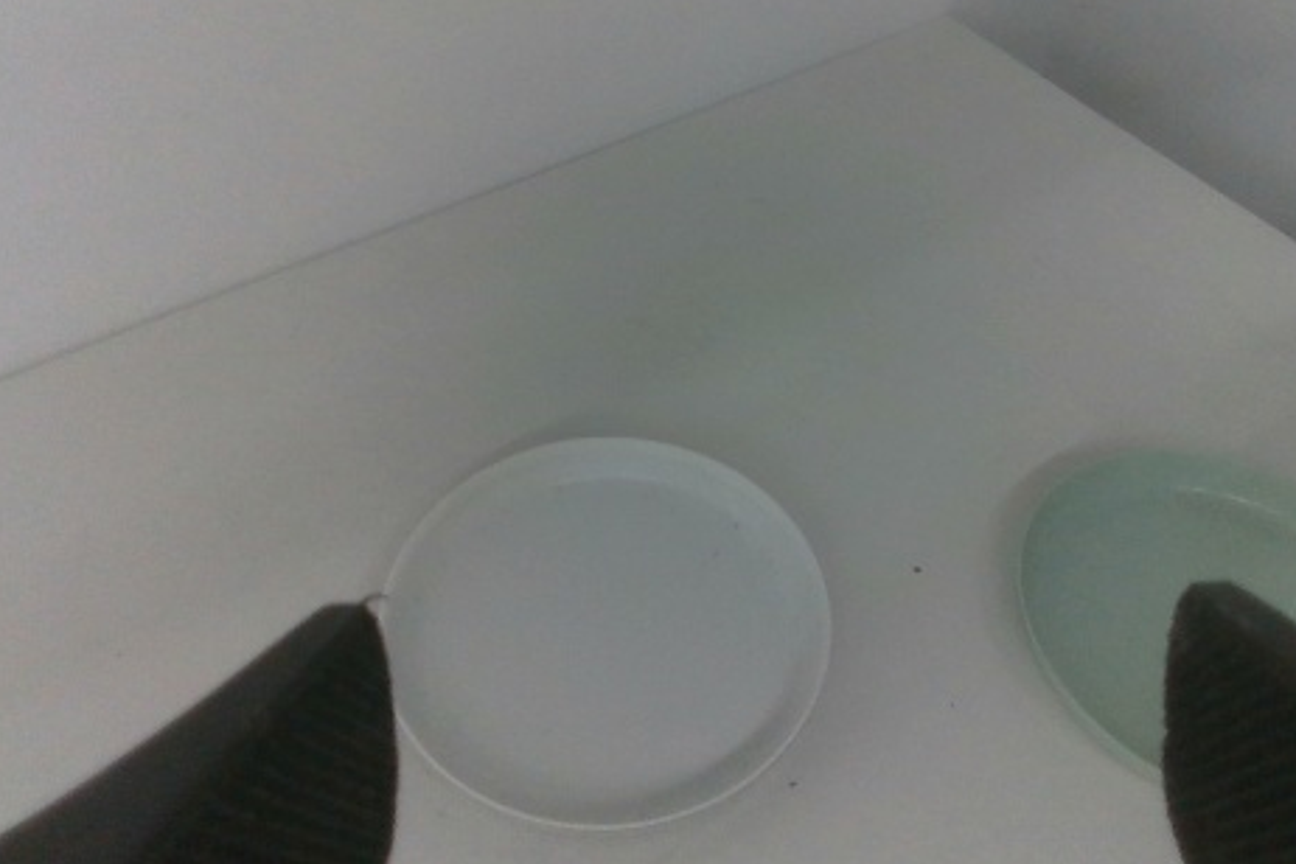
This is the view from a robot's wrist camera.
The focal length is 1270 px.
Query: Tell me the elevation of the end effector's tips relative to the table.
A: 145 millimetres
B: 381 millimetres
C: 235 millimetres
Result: B
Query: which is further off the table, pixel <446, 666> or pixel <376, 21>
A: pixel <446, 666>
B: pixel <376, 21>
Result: B
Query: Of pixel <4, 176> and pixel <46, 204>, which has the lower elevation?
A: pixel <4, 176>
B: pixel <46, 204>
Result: B
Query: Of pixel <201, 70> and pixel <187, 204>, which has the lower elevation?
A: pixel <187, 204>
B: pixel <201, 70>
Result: A
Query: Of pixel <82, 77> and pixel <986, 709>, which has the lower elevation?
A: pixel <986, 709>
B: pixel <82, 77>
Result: A
